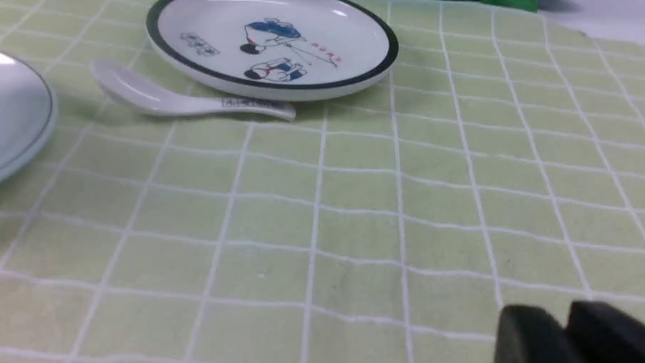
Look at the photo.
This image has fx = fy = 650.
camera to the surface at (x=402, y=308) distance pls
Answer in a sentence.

It's 0.310 metres away.

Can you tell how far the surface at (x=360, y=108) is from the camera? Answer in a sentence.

The surface at (x=360, y=108) sits about 0.466 metres away.

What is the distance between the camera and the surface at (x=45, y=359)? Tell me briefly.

Approximately 0.262 metres.

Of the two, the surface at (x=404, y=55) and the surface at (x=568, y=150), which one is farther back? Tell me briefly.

The surface at (x=404, y=55), I'd say.

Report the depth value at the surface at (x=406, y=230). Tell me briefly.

0.359 metres, roughly.

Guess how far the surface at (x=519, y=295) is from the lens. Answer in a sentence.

It's 0.328 metres away.

